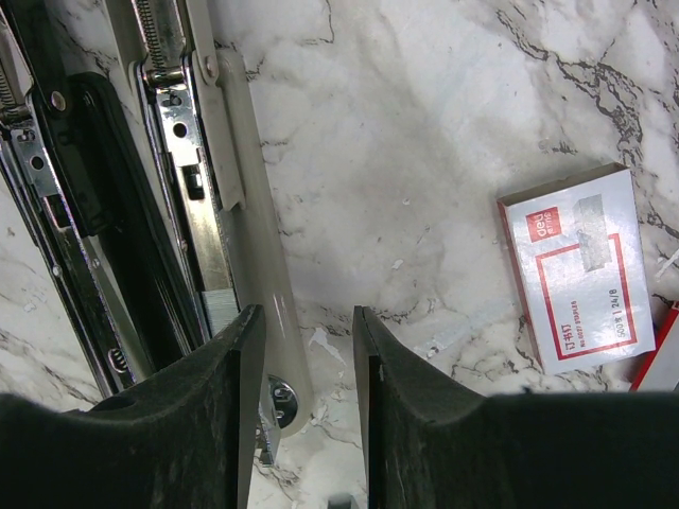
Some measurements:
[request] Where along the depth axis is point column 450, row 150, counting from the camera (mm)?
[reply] 156
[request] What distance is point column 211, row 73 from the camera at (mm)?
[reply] 126
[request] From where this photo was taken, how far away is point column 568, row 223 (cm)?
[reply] 15
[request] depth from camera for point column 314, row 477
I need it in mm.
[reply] 212
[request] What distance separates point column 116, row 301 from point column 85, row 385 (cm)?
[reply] 7
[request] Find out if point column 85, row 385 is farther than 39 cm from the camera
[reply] no
